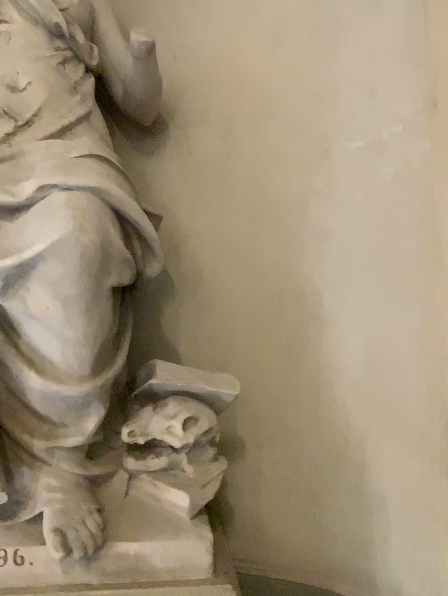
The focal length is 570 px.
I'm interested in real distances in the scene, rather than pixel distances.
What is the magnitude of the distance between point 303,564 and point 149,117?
85.4 inches

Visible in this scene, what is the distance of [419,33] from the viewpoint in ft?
7.07

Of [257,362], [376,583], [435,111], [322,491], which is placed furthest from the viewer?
[257,362]

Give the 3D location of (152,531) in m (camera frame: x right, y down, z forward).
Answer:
(-0.25, 0.81, 1.98)

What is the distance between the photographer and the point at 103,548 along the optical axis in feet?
6.34

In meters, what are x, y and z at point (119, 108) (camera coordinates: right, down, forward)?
(-0.53, -0.97, 2.91)

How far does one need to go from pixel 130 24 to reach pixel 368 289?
6.44ft

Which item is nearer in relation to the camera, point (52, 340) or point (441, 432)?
point (52, 340)

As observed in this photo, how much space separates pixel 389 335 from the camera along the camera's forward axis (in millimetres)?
2295

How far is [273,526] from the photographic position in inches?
105

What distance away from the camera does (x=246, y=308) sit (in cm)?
280

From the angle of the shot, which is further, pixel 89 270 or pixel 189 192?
pixel 189 192

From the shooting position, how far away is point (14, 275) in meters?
1.68

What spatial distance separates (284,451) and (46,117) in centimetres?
178

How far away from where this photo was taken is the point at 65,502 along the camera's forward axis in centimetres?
193

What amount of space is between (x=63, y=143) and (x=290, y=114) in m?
1.15

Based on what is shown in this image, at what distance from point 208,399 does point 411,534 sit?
2.97 ft

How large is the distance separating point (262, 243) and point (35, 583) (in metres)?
1.71

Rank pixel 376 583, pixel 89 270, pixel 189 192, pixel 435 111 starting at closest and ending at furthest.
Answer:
pixel 89 270 → pixel 435 111 → pixel 376 583 → pixel 189 192

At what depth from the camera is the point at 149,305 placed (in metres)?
2.94

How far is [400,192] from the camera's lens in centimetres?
225

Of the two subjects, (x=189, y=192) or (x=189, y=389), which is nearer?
(x=189, y=389)

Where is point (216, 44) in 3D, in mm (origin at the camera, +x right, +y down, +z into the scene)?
(-36, -1313, 2961)
